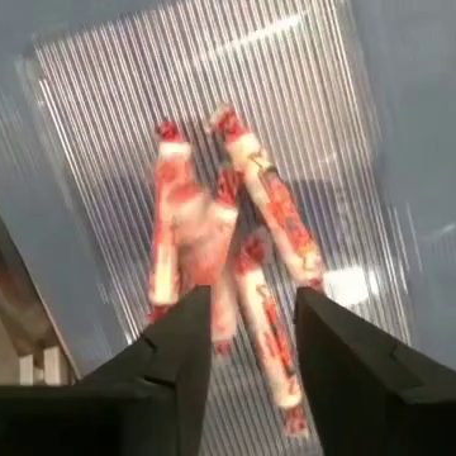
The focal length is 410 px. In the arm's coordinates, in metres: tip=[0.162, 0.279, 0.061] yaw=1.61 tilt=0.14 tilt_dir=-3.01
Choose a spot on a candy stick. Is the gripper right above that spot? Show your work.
Candy stick: pixel (270, 195)
Going straight down, the gripper lands at: (246, 243)
Gap right in the image ≈ 0.009 m
Gap up in the image ≈ 0.021 m
Image right, in the arm's axes = (cos(yaw), sin(yaw)) = (cos(1.61), sin(1.61)) = (-0.039, 0.999)
Image up, in the arm's axes = (-sin(yaw), cos(yaw)) = (-0.999, -0.039)
Move = gap right × image right + gap up × image up = 0.009 × (-0.039, 0.999) + 0.021 × (-0.999, -0.039) = (-0.021, 0.008) m
Goal = tip + move = (0.162, 0.279) + (-0.021, 0.008) = (0.141, 0.287) m
Length of the move = √((-0.021)² + 0.008²) = 0.022 m
Lined up (within 0.02 m)? 0.022 ≥ 0.02, so no
